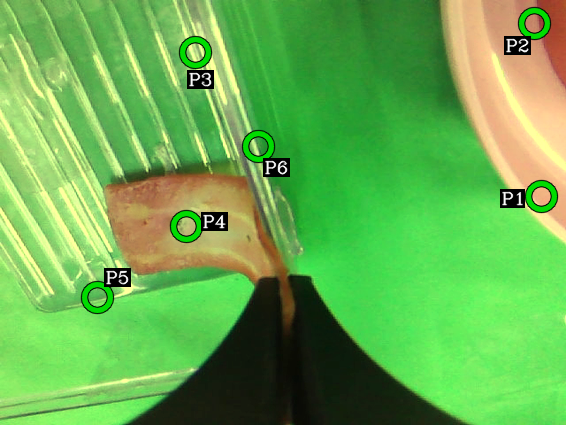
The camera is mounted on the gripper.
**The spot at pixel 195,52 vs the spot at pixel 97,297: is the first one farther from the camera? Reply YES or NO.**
NO

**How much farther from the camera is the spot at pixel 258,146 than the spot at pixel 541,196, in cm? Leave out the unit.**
2.7

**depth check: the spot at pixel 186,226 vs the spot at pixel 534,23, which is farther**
spot at pixel 186,226

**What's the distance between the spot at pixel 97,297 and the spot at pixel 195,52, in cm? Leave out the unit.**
11.6

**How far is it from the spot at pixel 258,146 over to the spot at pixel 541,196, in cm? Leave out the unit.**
9.1

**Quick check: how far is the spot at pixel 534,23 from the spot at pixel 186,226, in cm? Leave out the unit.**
13.2

